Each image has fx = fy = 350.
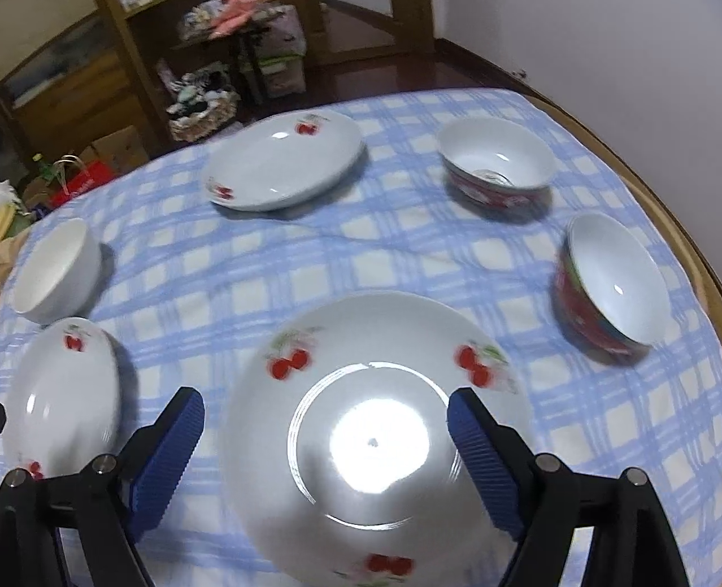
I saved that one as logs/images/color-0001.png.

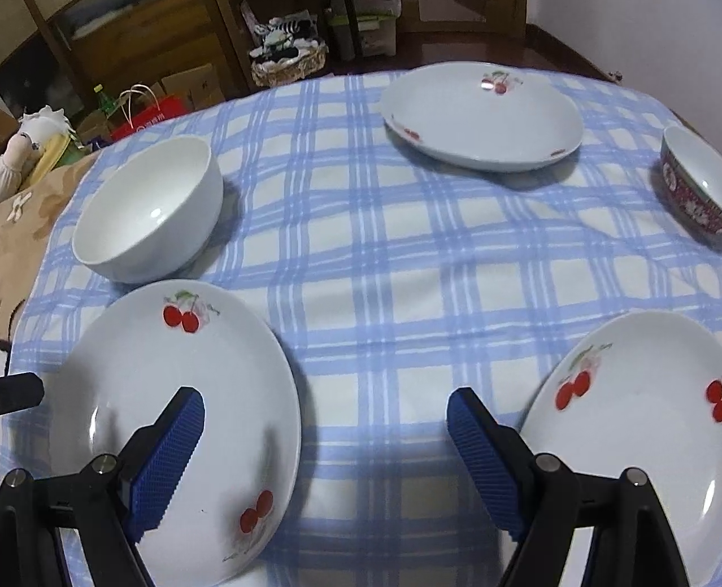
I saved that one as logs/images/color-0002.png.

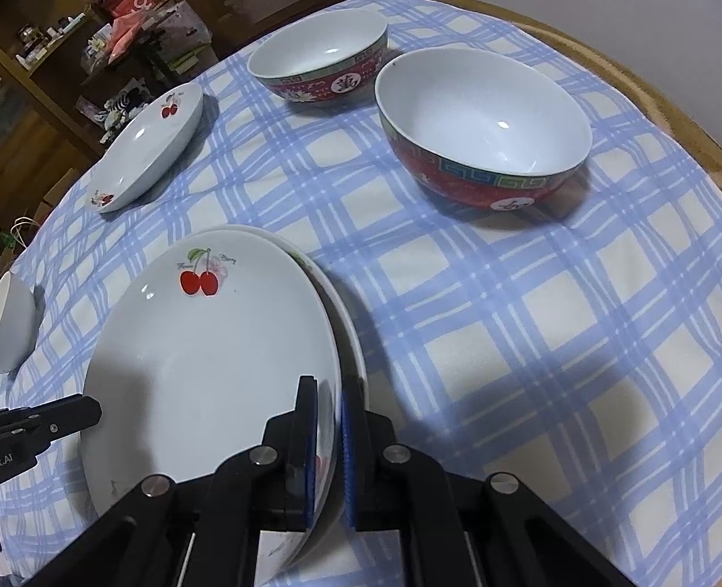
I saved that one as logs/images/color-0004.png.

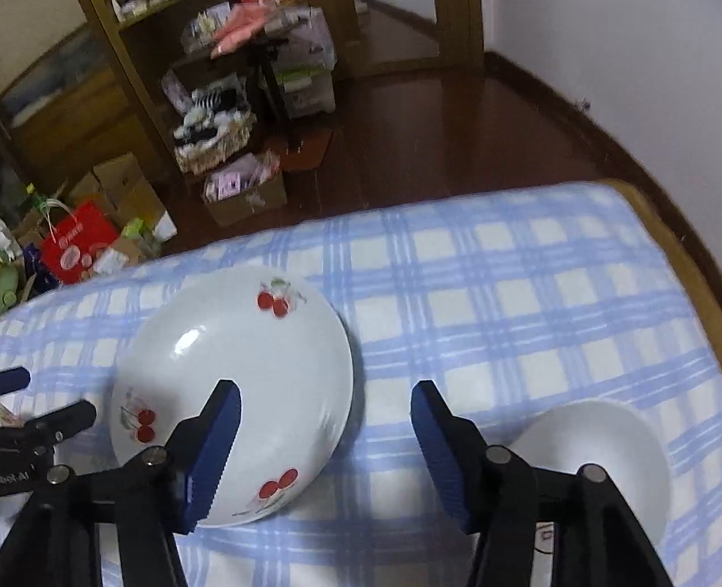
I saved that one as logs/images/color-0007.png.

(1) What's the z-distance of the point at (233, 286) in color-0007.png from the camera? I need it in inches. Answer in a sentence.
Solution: The camera is separated from the point at (233, 286) in color-0007.png by 10.1 inches.
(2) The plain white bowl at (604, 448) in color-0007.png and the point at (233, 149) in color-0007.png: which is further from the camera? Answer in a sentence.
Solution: Measured from the camera, the farther of the plain white bowl at (604, 448) in color-0007.png and the point at (233, 149) in color-0007.png is the point at (233, 149) in color-0007.png.
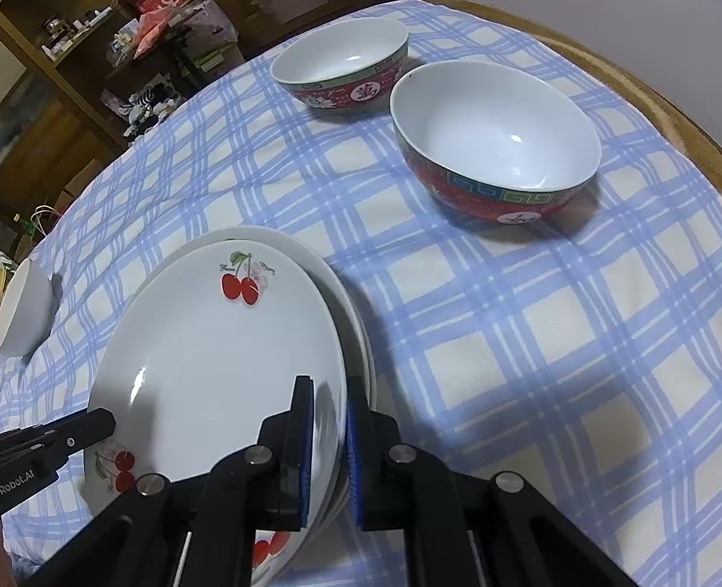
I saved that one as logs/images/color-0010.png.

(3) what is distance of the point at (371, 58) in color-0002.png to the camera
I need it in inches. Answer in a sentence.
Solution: The camera sees the point at (371, 58) in color-0002.png at a depth of 51.8 inches.
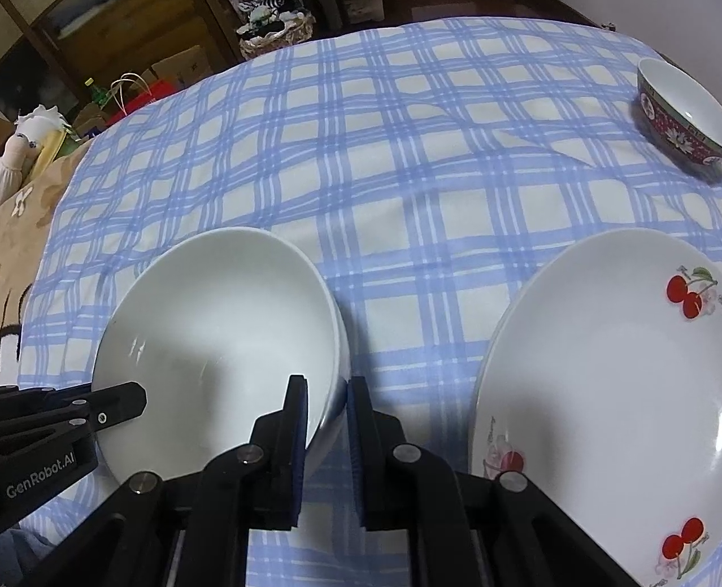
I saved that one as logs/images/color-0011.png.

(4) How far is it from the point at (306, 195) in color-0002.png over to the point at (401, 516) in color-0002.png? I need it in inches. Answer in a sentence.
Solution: The straight-line distance between the point at (306, 195) in color-0002.png and the point at (401, 516) in color-0002.png is 8.4 inches.
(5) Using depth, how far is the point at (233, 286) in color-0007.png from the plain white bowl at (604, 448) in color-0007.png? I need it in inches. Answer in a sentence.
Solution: Measured in 3D, the distance from the point at (233, 286) in color-0007.png to the plain white bowl at (604, 448) in color-0007.png is 10.7 inches.
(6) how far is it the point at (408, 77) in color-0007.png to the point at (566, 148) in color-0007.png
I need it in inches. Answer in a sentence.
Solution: The vector from the point at (408, 77) in color-0007.png to the point at (566, 148) in color-0007.png has a length of 34.5 inches.
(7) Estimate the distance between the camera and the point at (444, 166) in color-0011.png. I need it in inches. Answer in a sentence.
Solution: Along the camera's viewing axis, the point at (444, 166) in color-0011.png is 7.8 inches out.
